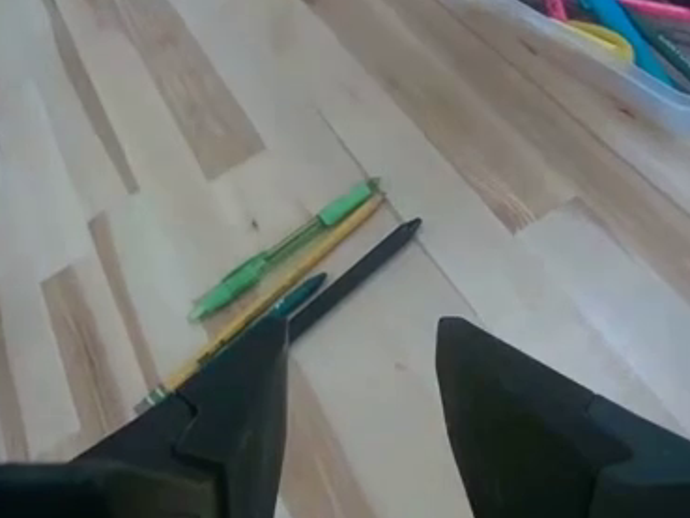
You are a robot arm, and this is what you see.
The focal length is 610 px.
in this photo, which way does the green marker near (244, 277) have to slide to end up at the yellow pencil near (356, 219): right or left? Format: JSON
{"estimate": "right"}

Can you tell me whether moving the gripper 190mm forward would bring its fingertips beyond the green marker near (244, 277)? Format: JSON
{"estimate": false}

